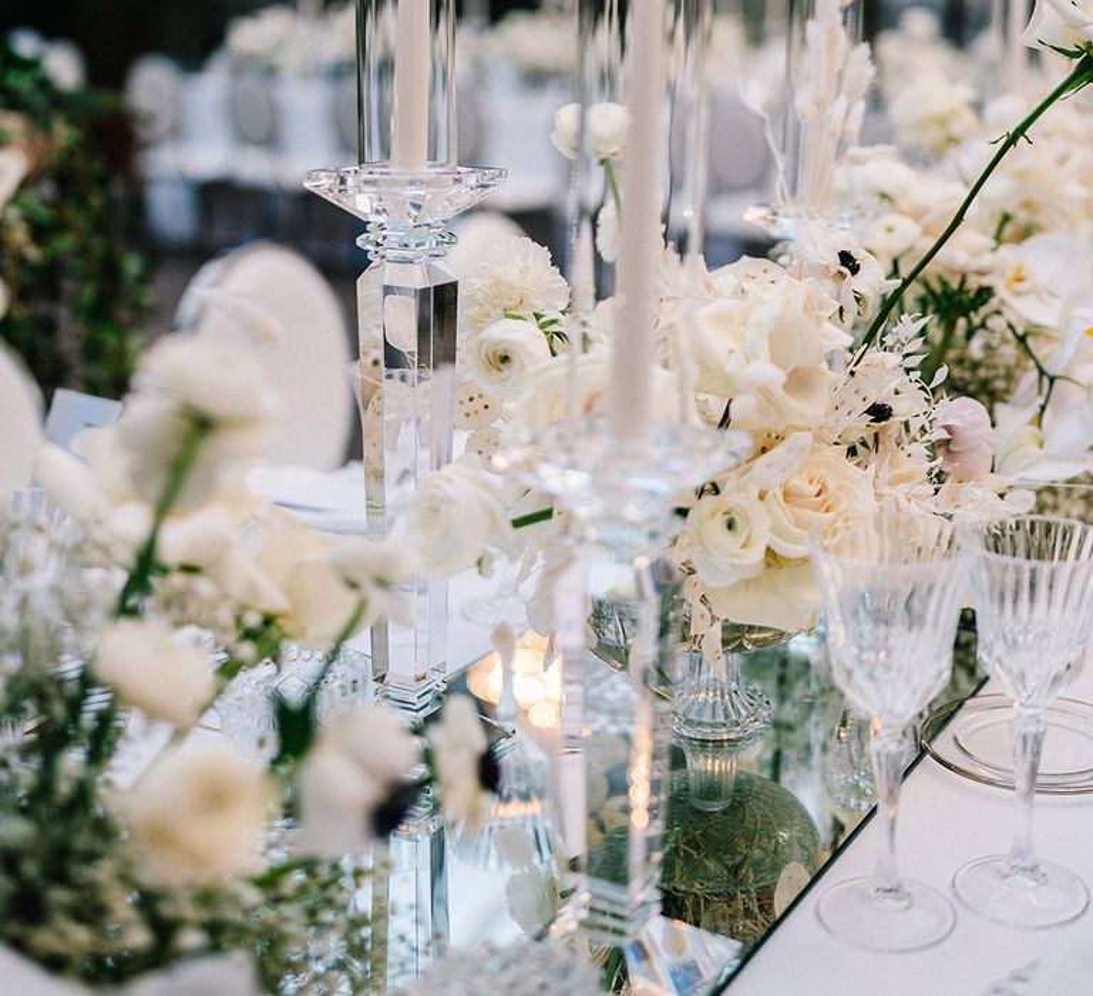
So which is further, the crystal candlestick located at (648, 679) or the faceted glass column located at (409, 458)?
That's the faceted glass column.
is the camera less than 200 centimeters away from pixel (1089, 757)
Yes.
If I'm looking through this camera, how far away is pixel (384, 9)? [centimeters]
Maybe 113.7 centimeters.
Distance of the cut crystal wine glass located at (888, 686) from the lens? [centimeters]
That's 99.8 centimeters.
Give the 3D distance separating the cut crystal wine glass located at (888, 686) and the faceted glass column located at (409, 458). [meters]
Estimated: 0.298 meters.
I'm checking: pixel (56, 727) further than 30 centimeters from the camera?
Yes.
